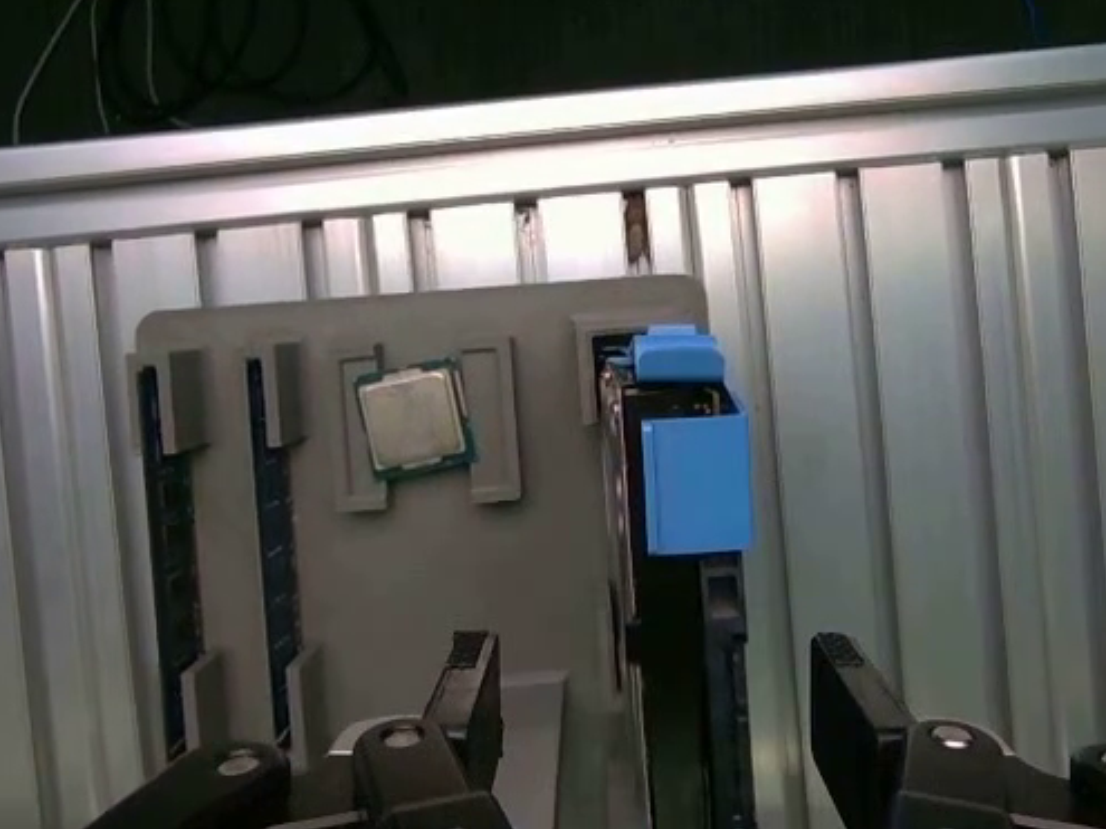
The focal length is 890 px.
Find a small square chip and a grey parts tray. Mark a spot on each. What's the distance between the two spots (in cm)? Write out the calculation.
Small square chip: pixel (414, 405), depth ≈ 30.7 cm
Grey parts tray: pixel (494, 544), depth ≈ 32.0 cm
Difference across the image ≈ 5.8 cm
Depth difference = 32.0 - 30.7 = 1.3 cm
Total distance = √(difference across the image² + depth difference²) = √(5.8² + 1.3²) = 5.9 cm
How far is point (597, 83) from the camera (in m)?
1.18
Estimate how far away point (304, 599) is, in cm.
32.0
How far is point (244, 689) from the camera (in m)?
0.32
